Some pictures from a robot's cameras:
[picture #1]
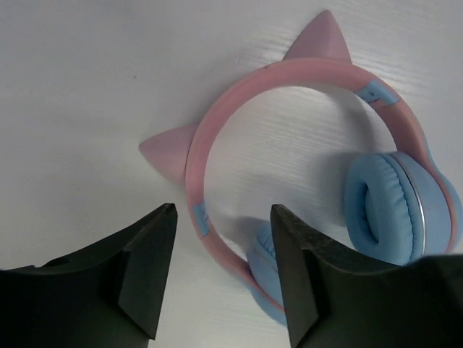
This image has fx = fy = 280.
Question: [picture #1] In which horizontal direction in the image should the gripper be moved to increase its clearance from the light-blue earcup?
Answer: Left.

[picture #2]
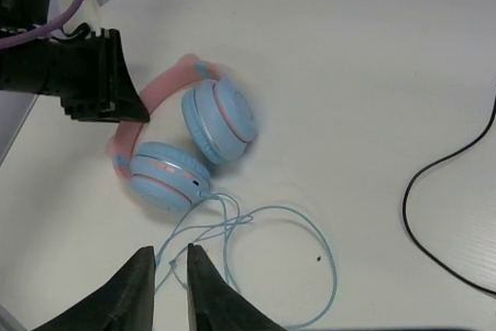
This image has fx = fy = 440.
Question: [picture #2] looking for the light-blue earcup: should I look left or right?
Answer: Left.

